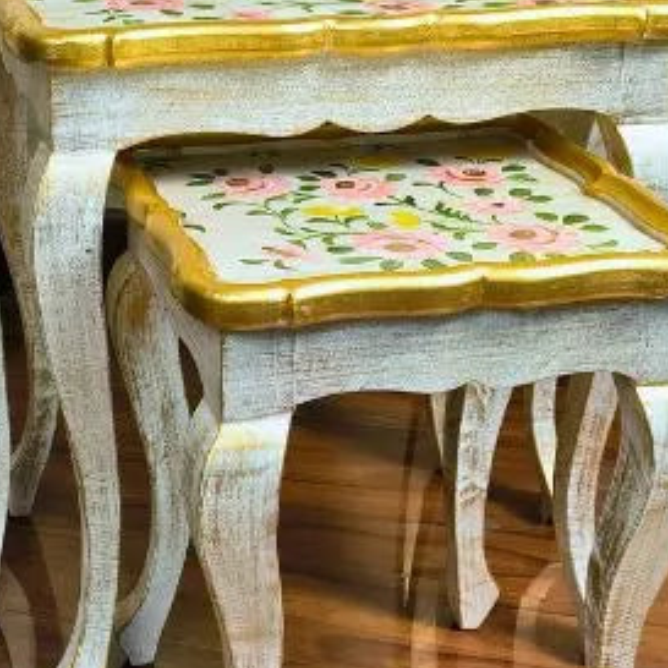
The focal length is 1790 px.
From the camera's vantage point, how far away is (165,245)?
1014mm

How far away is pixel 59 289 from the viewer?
43.8 inches

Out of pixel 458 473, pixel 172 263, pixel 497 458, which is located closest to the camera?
pixel 172 263

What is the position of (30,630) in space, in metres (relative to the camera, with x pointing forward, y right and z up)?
(1.38, -0.23, -0.23)

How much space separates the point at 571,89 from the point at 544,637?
45cm

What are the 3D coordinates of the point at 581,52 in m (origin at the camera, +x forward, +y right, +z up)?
(1.16, 0.16, 0.18)

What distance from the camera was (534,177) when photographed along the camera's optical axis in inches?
46.0

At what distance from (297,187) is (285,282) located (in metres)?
0.19

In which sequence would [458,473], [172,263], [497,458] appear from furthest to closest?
[497,458], [458,473], [172,263]

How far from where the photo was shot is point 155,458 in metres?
1.24

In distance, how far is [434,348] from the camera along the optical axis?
1.01 metres

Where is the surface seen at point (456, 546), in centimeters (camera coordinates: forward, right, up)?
(138, 9, -16)

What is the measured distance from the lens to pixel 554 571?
1483 mm

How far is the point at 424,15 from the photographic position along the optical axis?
1.11 meters

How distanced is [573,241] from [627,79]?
17cm

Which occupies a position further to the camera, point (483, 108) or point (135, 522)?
point (135, 522)

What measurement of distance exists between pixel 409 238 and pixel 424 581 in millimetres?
481

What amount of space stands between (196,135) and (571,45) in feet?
0.84

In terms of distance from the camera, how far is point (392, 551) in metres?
1.50

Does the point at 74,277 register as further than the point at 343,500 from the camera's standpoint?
No

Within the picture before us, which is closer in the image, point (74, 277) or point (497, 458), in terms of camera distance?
point (74, 277)

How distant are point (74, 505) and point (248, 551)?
58 cm

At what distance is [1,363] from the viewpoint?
136cm
